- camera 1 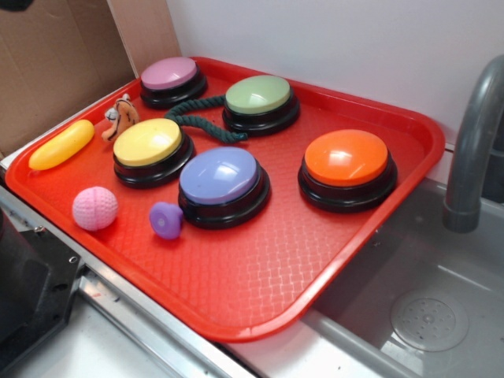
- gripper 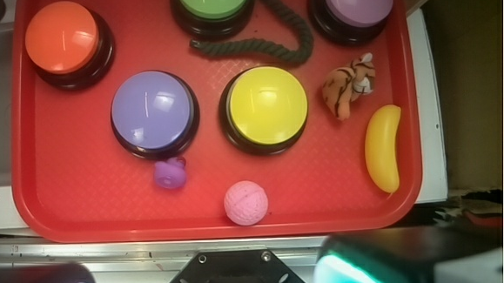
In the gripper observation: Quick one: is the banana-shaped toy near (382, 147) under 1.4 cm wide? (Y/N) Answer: N.
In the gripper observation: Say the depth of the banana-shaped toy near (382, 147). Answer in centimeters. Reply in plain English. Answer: 28.0 cm from the camera.
